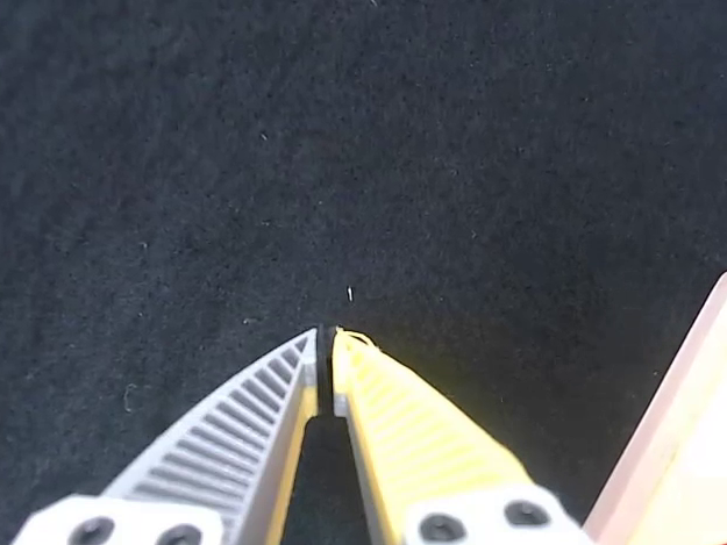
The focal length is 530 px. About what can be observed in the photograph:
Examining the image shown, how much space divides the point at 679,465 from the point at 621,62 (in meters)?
0.141

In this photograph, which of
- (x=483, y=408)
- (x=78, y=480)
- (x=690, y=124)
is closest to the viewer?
(x=78, y=480)

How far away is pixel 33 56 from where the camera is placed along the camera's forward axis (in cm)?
15.7

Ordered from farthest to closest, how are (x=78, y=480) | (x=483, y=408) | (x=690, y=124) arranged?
(x=690, y=124), (x=483, y=408), (x=78, y=480)

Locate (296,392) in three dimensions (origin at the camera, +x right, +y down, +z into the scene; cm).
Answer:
(-1.4, 2.6, 11.3)

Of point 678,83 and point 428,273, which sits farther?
point 678,83

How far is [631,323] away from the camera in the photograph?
18.4 cm

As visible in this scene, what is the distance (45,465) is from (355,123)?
0.136m

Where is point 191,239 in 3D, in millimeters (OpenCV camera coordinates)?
(-52, -10, 160)

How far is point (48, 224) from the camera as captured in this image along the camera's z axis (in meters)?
0.153

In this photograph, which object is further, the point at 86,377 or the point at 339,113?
the point at 339,113

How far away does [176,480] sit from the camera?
0.273 feet

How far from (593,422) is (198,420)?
13.6 cm

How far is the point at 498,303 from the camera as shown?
17.6 centimetres

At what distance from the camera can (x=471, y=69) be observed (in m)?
0.182

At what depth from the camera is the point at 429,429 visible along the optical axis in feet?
0.324

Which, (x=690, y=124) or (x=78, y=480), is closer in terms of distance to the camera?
(x=78, y=480)

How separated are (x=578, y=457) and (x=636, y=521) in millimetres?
26

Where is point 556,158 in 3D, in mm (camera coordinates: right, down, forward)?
(67, -39, 185)

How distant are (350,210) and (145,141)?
0.066 meters

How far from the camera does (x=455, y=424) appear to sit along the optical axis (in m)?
0.099

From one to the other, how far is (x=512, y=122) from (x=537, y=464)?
0.375ft

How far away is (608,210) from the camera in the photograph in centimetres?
18.7
